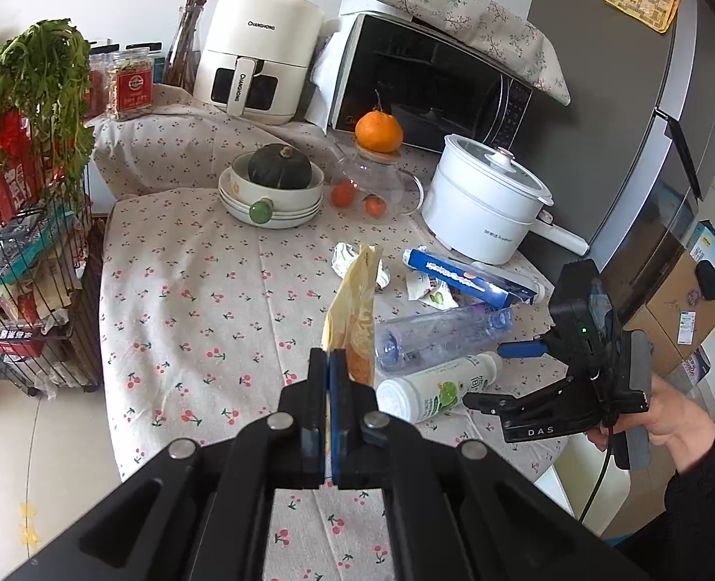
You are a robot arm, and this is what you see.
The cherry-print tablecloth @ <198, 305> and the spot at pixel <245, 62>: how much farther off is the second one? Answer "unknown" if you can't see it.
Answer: 9.7 cm
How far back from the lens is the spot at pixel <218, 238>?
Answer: 40.4 cm
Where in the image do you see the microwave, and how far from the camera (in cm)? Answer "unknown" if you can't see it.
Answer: <433, 80>, 50.3 cm
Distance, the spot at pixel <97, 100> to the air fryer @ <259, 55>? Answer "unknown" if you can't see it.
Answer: 36.7 cm
